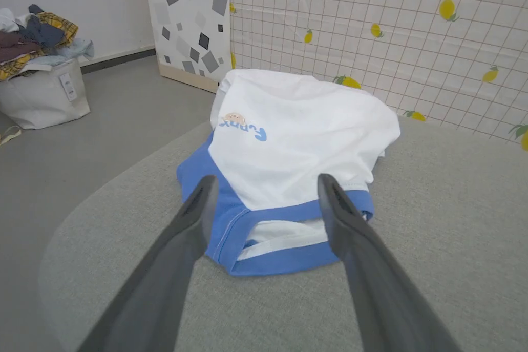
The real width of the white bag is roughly 0.232 metres.
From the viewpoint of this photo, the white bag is 1.011 metres away.
